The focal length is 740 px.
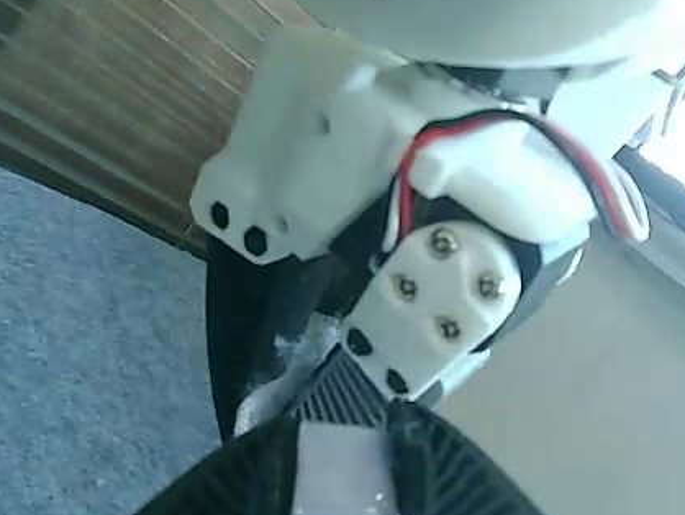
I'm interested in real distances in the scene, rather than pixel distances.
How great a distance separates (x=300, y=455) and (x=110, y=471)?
9.87 inches

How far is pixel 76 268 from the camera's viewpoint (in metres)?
0.475

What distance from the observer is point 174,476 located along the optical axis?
0.370 m

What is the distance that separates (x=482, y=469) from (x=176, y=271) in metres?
0.483

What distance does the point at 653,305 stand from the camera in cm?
54.5

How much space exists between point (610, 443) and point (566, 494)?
0.166ft

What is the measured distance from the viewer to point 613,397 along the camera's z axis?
54.0 centimetres

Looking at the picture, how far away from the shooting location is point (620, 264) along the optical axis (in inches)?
22.79

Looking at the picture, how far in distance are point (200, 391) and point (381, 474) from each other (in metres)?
0.346

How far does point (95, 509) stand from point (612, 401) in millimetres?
379

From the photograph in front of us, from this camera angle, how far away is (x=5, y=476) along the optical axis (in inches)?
11.97

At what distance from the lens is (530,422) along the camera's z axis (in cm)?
58.5

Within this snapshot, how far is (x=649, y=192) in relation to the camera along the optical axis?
54.8 centimetres

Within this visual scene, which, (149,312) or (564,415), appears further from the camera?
(564,415)

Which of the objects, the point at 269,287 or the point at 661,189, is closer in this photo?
the point at 269,287

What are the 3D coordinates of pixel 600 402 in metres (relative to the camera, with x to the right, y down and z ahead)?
(0.196, 0.110, 0.547)

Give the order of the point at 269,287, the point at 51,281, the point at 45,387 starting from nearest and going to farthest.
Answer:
the point at 269,287, the point at 45,387, the point at 51,281

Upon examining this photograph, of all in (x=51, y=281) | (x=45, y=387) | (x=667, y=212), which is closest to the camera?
(x=45, y=387)

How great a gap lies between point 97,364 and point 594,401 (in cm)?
35.9

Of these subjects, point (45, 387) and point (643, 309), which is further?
point (643, 309)

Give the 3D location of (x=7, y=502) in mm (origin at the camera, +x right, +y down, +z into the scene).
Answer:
(-131, 96, 293)

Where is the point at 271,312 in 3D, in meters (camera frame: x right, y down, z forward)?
(-0.016, 0.013, 0.171)

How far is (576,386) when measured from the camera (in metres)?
0.567
